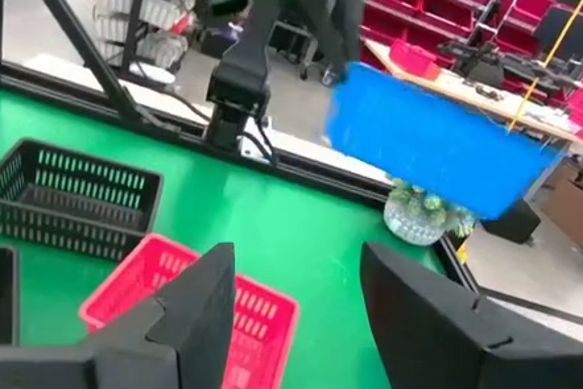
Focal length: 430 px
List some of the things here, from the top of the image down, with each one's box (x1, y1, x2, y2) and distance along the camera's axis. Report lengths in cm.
- red storage bin: [360, 5, 405, 45], 394.9 cm
- red storage bin: [389, 40, 441, 80], 232.9 cm
- potted cactus: [384, 178, 476, 245], 59.4 cm

